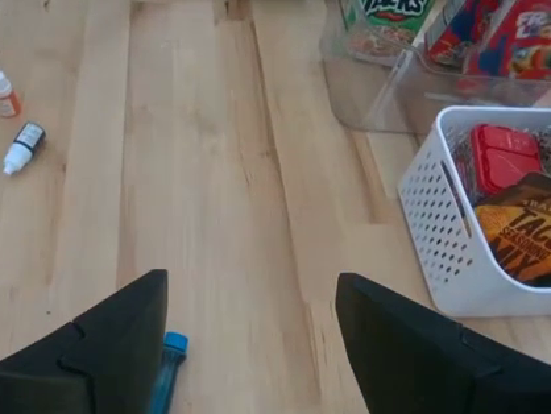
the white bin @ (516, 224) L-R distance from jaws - 0.188 m to the right
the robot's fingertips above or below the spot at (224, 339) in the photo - above
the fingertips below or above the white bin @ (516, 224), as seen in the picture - below
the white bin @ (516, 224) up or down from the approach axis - down
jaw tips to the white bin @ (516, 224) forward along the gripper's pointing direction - 0.169 m
